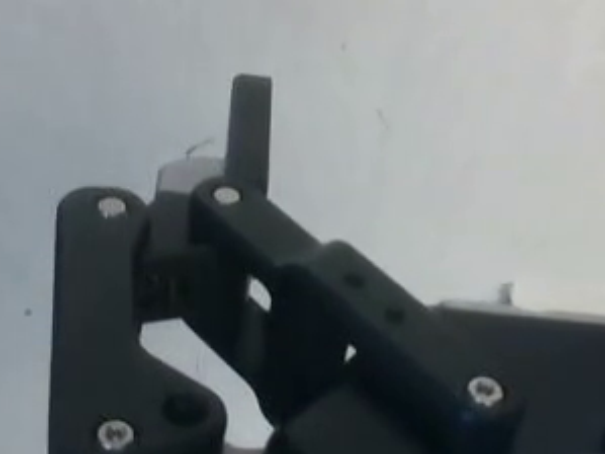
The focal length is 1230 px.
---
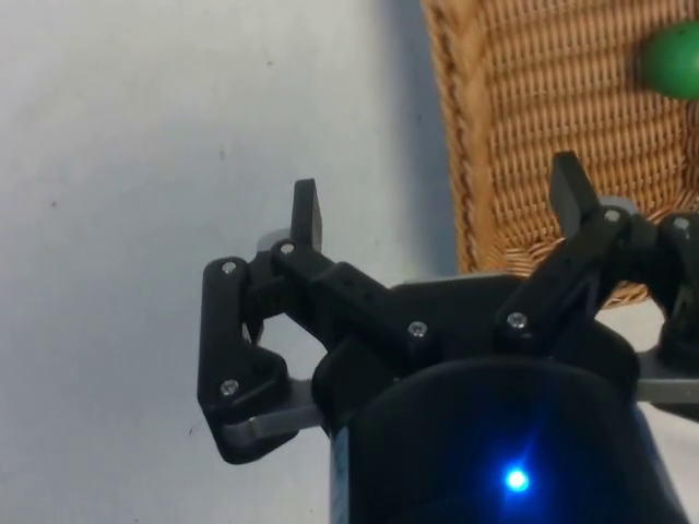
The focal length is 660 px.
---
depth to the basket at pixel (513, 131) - 16 in.
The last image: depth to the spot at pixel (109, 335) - 19 in.
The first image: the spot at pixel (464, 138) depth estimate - 20 in.
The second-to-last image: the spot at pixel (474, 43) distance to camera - 19 in.
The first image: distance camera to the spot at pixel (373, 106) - 20 in.
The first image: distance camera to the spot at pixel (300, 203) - 21 in.
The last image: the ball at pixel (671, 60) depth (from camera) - 14 in.
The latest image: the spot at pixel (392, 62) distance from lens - 16 in.
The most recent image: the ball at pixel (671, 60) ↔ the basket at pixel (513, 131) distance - 4 in.
